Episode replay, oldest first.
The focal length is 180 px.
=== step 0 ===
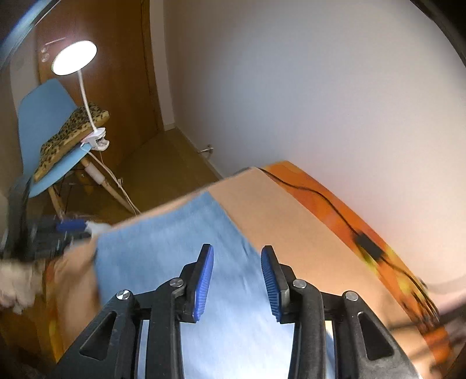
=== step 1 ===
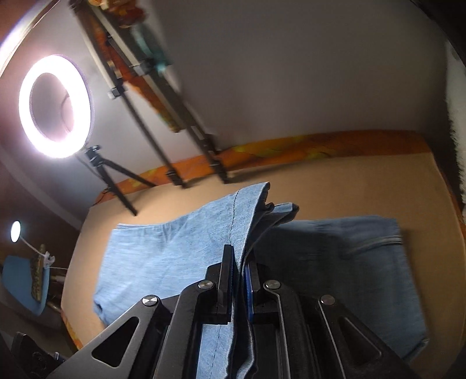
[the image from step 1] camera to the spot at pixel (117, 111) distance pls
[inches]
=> 11.6 in
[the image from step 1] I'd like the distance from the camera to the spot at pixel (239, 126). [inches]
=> 11.9 in
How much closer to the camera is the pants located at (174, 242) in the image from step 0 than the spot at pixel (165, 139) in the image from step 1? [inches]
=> 4.1 in
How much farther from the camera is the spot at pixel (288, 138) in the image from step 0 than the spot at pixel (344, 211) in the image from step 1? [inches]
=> 8.9 in
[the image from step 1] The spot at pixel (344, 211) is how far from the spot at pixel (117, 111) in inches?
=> 18.1 in
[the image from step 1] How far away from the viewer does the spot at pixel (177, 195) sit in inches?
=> 14.0 in
